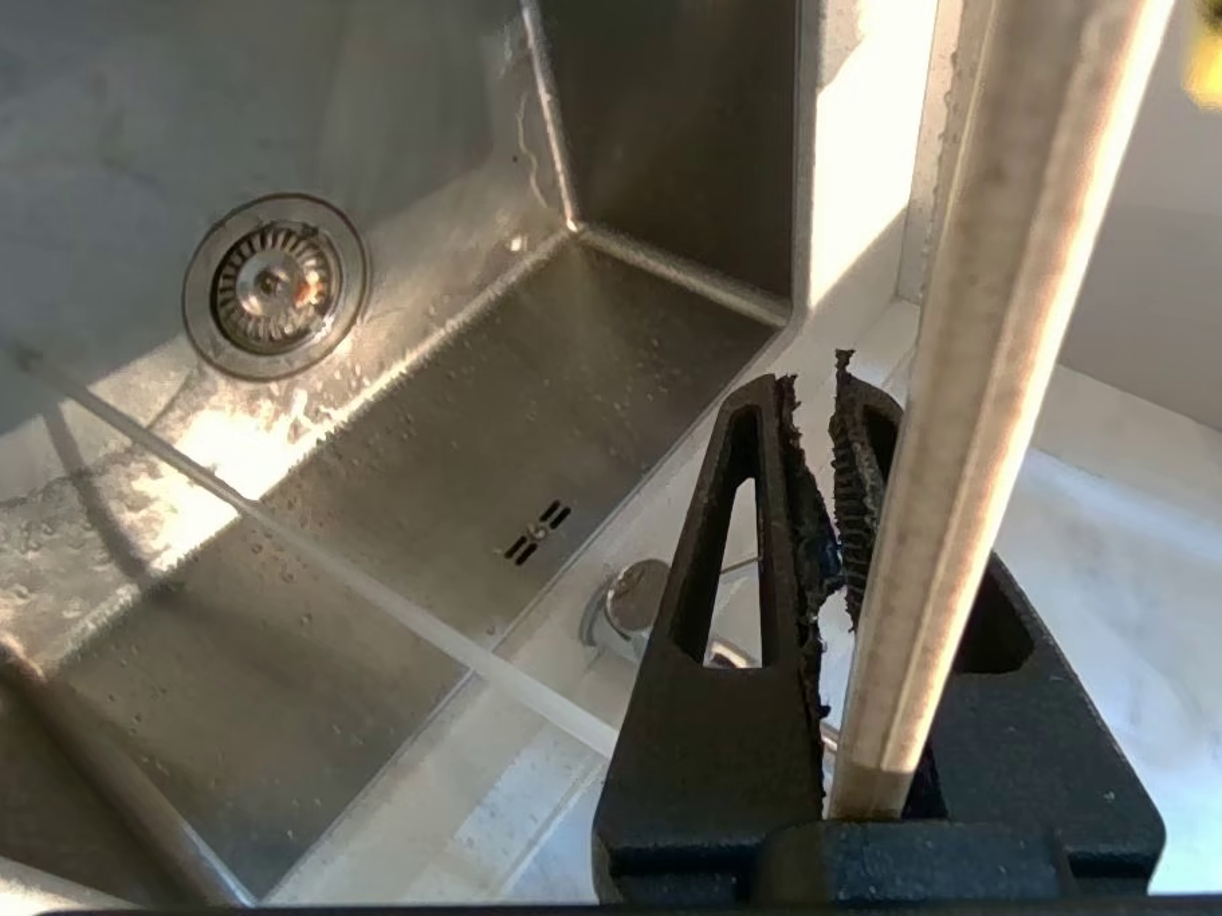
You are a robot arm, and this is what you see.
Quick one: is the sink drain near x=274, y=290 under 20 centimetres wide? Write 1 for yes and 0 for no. 1
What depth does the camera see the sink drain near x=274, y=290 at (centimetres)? Looks like 50.8 centimetres.
